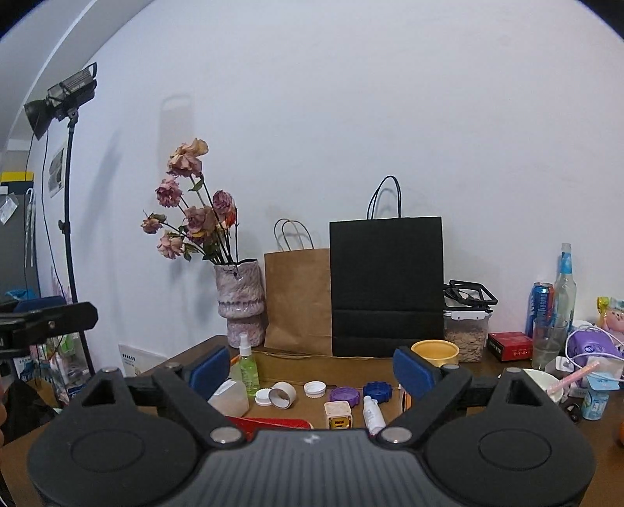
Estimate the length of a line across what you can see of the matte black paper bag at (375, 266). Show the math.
Actual span ~ 25.1 cm
Endpoints: (330, 267), (443, 265)
Span in pixels = sqrt((443 - 330)**2 + (267 - 265)**2) = 113 px
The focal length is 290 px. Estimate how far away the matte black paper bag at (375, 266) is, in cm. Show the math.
Distance from the camera = focal length * actual span / span in pixels = 290 * 25.1 / 113 = 64.4 cm
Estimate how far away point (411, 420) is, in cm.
6.2
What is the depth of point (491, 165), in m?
0.573
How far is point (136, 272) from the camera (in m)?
1.094
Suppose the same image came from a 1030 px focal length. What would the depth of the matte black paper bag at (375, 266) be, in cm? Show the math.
Distance from the camera = focal length * actual span / span in pixels = 1030 * 25.1 / 113 = 228.8 cm
